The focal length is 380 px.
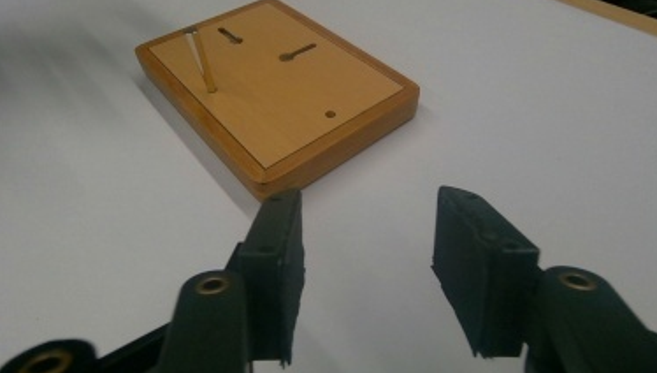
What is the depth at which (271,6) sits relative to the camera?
0.309 m

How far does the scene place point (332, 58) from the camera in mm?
259

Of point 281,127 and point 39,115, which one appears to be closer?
point 281,127

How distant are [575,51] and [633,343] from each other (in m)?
0.320

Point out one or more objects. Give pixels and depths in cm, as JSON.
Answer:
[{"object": "board", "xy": [317, 85], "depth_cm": 24.0}]

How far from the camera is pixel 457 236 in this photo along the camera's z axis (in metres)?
0.084

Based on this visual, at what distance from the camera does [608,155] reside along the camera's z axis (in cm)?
22.9

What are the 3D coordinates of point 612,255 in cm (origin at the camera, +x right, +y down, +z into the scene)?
(14.2, 3.5, 18.7)

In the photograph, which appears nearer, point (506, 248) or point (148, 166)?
point (506, 248)

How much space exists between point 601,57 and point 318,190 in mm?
256

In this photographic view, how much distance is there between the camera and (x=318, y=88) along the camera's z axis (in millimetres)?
239

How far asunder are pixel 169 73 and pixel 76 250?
0.127 m

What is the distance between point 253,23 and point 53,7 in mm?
212

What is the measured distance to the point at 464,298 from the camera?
0.268ft

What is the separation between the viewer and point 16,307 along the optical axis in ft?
0.581

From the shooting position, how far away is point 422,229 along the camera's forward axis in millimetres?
199

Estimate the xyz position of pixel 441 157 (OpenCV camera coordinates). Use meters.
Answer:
(0.069, -0.018, 0.231)

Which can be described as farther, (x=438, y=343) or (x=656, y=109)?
(x=656, y=109)
